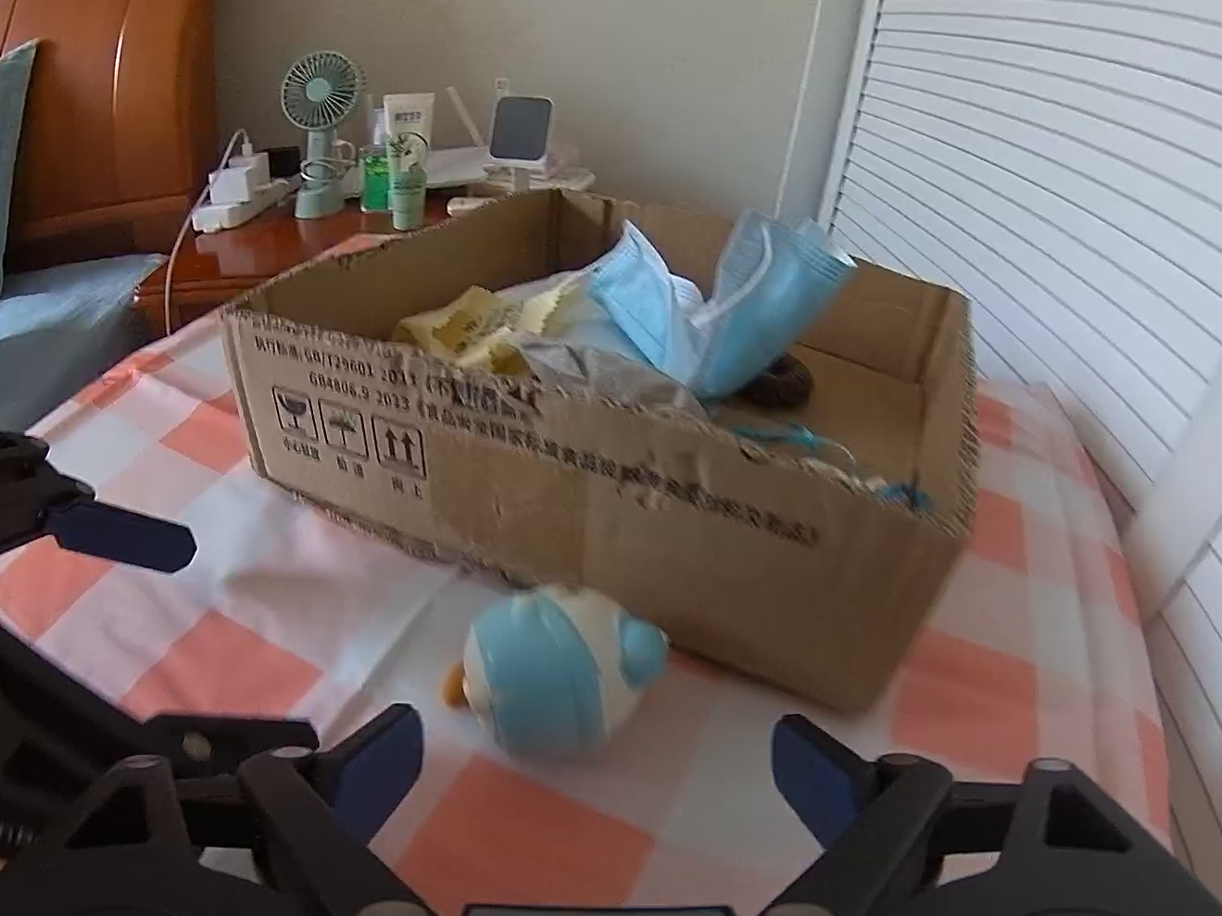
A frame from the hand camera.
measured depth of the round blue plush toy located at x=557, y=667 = 16 centimetres
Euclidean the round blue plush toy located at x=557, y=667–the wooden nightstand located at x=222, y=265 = 66 centimetres
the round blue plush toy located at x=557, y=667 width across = 5 centimetres
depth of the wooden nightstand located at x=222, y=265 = 59 centimetres
